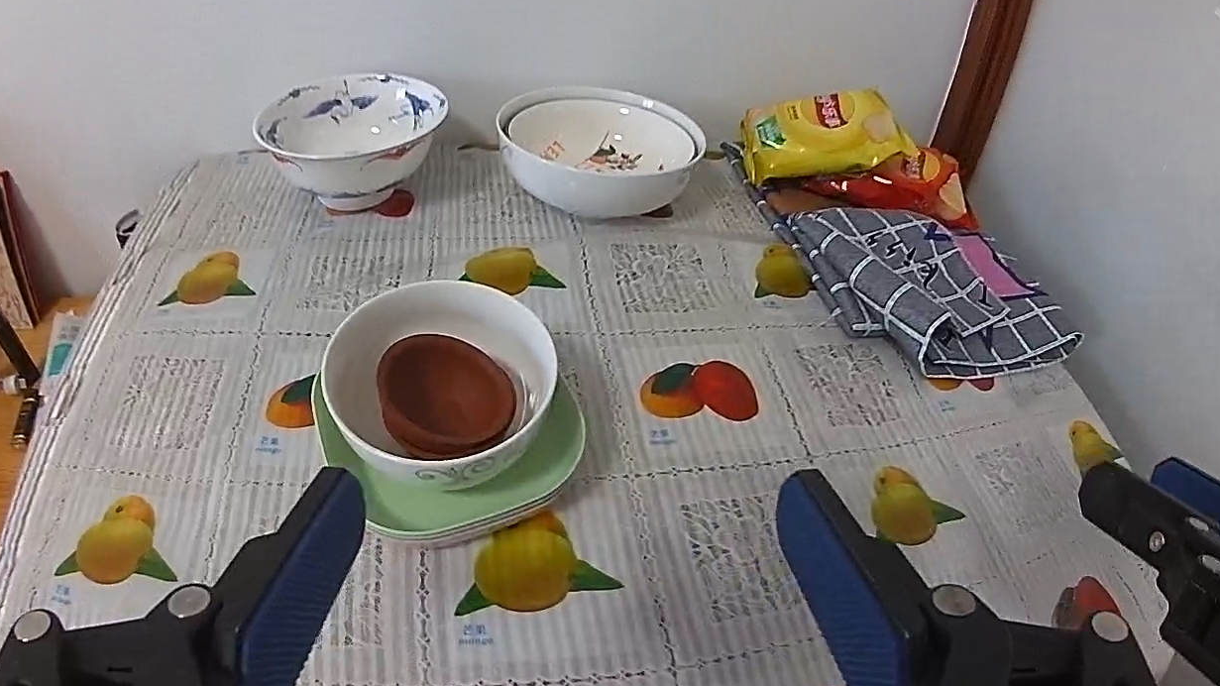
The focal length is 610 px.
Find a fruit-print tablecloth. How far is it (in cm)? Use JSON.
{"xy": [680, 626], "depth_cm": 28.5}
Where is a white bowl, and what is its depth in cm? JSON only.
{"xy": [449, 472], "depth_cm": 27.2}
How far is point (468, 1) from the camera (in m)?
0.555
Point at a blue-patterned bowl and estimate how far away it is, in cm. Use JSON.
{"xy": [352, 135], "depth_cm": 57.5}
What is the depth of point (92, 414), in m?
0.325
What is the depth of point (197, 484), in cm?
30.9
